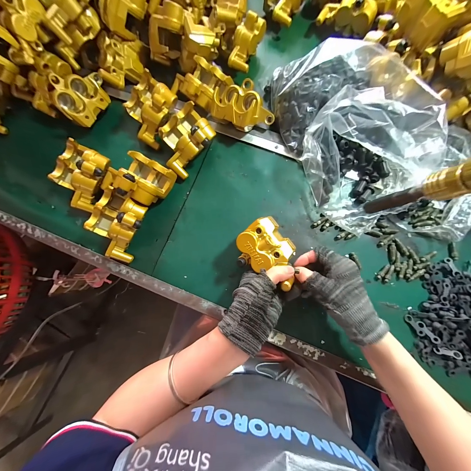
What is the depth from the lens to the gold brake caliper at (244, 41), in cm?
34.9
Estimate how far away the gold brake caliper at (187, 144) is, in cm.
32.5
